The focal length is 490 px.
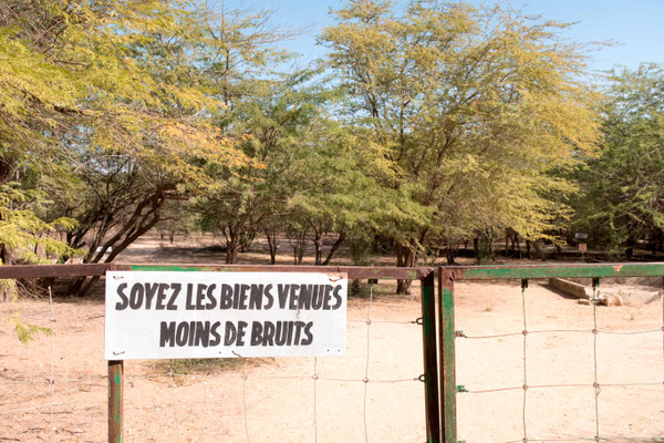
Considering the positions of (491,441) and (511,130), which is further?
(511,130)

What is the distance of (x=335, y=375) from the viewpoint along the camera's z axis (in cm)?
704

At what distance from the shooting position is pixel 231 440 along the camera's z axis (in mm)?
4520

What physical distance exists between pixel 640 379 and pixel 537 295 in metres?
12.0

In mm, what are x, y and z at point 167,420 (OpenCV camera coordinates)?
(-1654, 1999, 4980)

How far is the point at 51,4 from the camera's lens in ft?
18.7

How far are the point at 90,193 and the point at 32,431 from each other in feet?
43.8

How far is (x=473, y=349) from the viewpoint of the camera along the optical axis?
873 cm

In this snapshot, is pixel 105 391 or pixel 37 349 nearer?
pixel 105 391

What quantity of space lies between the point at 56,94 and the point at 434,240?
1610cm

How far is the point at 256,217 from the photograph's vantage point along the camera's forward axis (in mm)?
14906

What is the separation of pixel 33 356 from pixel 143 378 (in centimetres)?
292

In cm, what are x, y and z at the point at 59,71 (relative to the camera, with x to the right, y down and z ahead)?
(-266, -146, 483)

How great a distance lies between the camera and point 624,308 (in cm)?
1451

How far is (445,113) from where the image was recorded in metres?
15.0

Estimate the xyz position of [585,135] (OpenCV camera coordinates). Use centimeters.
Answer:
(802, -271, 1562)

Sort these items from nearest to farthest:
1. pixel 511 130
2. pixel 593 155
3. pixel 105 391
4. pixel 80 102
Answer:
pixel 105 391, pixel 80 102, pixel 511 130, pixel 593 155

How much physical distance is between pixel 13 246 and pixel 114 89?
2.64 metres

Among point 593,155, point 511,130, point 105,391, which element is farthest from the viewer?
point 593,155

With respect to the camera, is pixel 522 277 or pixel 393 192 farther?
pixel 393 192

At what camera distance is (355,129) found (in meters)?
15.2

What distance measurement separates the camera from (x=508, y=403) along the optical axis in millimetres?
5691

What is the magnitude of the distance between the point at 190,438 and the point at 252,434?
566 mm
